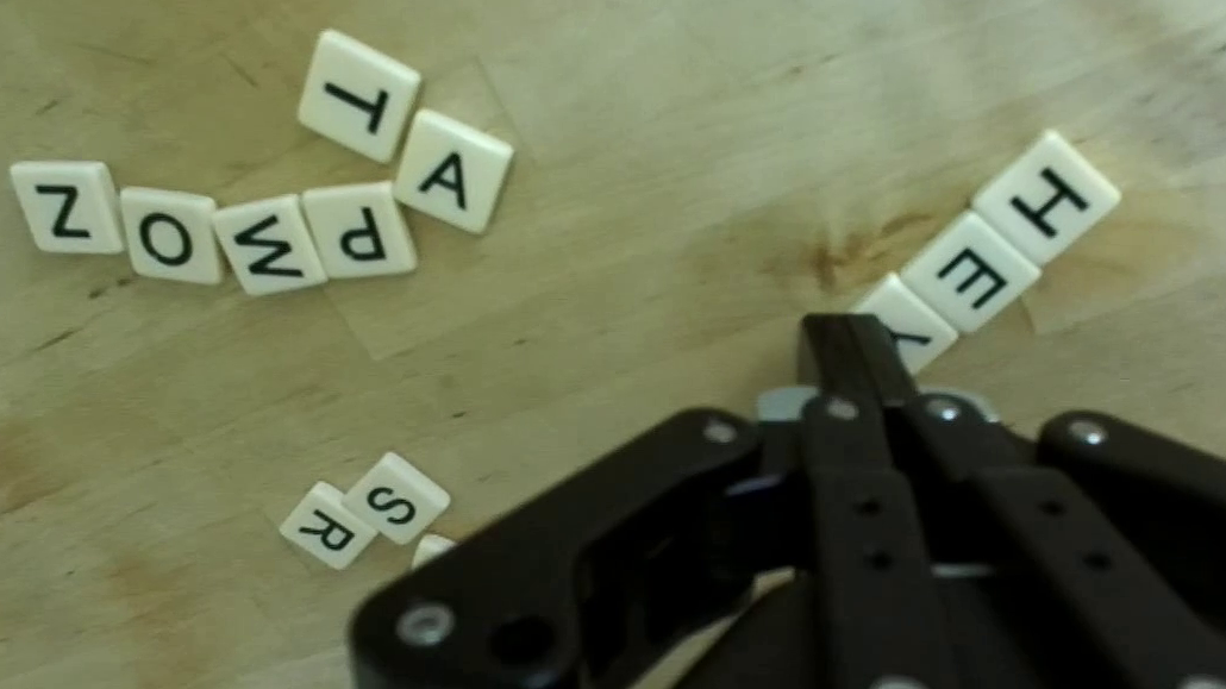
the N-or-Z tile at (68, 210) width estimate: 0.020 m
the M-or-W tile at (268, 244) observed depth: 0.174 m
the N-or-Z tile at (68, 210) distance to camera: 0.176 m
